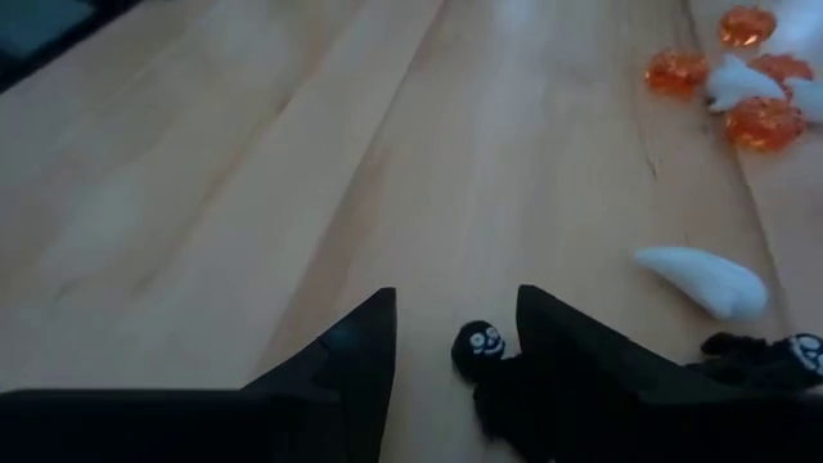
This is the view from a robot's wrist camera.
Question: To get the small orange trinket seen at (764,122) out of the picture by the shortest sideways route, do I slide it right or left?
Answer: Right.

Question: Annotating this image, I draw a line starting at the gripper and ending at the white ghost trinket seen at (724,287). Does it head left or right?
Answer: Right.

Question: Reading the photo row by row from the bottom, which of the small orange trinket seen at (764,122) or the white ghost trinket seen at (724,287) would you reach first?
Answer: The white ghost trinket.

